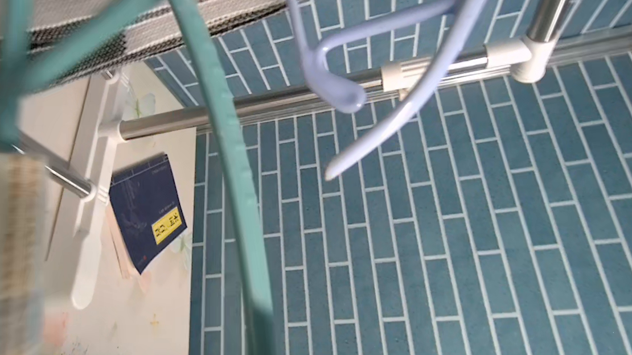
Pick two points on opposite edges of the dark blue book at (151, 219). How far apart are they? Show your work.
Actual span: about 13.5 cm
Opposite edges: (134, 165), (162, 250)
Span in pixels = sqrt((162 - 134)^2 + (250 - 165)^2) = 89 px
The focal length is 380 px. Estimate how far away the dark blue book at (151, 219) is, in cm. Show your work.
Distance = focal length * actual span / span in pixels = 380 * 13.5 / 89 = 57.6 cm
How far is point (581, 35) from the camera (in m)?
0.669
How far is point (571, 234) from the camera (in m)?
0.587
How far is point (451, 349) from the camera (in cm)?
58.4
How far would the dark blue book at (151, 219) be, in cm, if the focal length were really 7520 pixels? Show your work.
Distance = focal length * actual span / span in pixels = 7520 * 13.5 / 89 = 1140.7 cm
